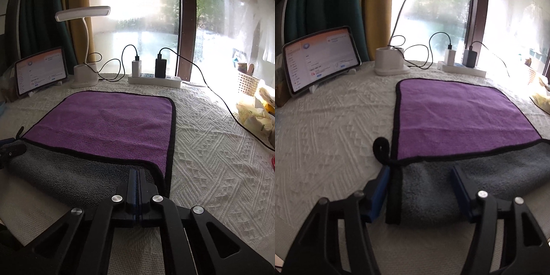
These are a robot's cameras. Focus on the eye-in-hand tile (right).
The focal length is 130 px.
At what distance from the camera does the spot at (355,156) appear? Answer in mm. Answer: 138 millimetres
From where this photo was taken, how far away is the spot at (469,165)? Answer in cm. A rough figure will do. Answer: 13 centimetres
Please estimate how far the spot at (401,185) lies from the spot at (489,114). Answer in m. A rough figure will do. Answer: 0.21 metres
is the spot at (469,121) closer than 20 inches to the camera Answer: yep
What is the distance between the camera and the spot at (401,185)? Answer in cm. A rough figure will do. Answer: 10 centimetres
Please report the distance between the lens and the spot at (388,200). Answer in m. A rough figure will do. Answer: 0.09 metres
